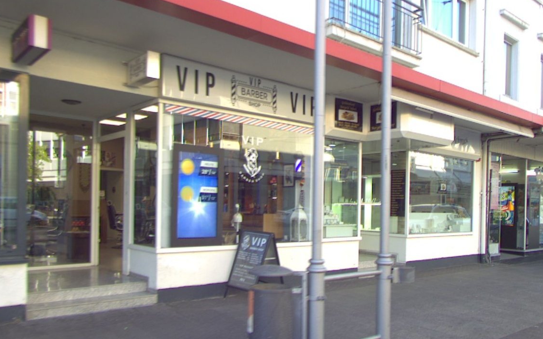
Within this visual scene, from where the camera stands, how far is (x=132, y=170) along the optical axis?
726 centimetres

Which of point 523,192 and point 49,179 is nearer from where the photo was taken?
point 49,179

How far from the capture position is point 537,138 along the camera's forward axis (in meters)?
13.8

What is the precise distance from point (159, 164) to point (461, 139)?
313 inches

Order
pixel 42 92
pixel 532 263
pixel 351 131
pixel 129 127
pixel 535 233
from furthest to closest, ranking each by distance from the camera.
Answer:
pixel 535 233, pixel 532 263, pixel 351 131, pixel 129 127, pixel 42 92

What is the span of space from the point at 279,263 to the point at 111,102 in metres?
3.63

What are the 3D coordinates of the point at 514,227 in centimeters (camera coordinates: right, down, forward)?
(766, 178, 1492)

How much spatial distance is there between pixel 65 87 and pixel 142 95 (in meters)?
0.98

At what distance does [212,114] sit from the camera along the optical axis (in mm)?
7223

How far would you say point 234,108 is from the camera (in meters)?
7.44

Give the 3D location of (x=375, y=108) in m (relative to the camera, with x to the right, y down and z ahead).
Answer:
(1.98, -1.11, 9.17)

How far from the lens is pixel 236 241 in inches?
298

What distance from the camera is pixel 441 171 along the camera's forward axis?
13.6 m

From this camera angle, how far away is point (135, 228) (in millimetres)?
7268

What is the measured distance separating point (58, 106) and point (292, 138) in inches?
159

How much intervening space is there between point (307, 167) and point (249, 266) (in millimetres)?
2560

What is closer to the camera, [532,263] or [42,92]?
[42,92]

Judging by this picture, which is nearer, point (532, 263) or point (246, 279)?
point (246, 279)

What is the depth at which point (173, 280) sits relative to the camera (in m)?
6.69

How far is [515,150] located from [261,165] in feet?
28.0

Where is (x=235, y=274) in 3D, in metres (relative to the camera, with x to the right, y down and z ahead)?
(-0.56, 1.55, 7.23)

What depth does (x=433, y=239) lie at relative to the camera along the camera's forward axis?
1107 cm

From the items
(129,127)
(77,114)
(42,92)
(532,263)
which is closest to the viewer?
(42,92)
